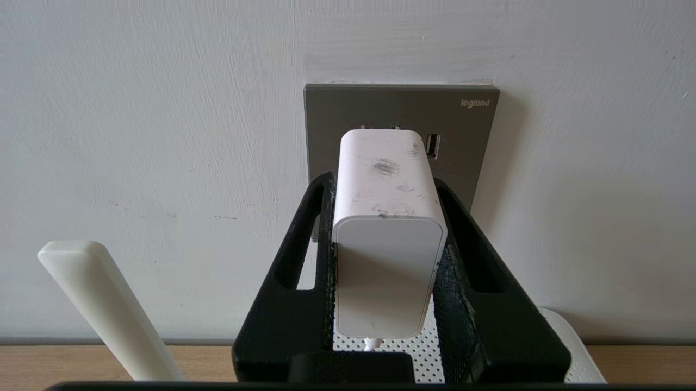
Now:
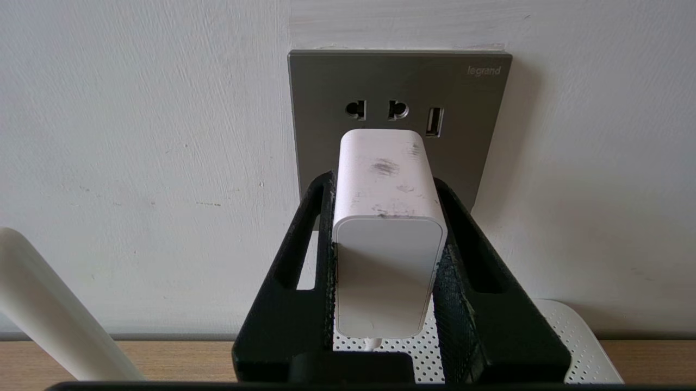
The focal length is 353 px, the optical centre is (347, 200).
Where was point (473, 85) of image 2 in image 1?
[466, 115]
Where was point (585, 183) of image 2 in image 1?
[569, 200]
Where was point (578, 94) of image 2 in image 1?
[559, 122]
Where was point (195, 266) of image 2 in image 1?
[210, 274]
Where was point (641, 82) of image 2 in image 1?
[614, 113]
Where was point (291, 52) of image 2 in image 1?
[306, 86]
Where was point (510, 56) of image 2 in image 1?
[497, 90]
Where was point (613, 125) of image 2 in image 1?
[591, 149]
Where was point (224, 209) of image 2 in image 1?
[240, 222]
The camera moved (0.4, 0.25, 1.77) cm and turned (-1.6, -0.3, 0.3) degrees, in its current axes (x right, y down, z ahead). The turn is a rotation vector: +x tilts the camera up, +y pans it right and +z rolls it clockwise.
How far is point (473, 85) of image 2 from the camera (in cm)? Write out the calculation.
Same point in image 1: (466, 115)
Lens distortion: small
Corrected for the turn = (466, 115) rotated by (1.6, 0.3, -0.3) degrees = (468, 104)
Parallax in y = 104 - 85 = 19 px
Pixels from centre = 104 - 200 = -96 px
Depth = (focal length * move down - pixels from centre * move ahead) / parallax = (353 * 0.25 - (-96) * 1.77) / 19 = (88.25 - (-169.92)) / 19 = 258.17 / 19 = 13.6 cm
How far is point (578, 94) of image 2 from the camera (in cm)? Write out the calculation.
Same point in image 1: (559, 122)
Lens distortion: small
Corrected for the turn = (559, 122) rotated by (1.6, 0.3, -0.3) degrees = (563, 110)
Parallax in y = 110 - 94 = 16 px
Pixels from centre = 110 - 200 = -90 px
Depth = (focal length * move down - pixels from centre * move ahead) / parallax = (353 * 0.25 - (-90) * 1.77) / 16 = (88.25 - (-159.3)) / 16 = 247.55 / 16 = 15.5 cm
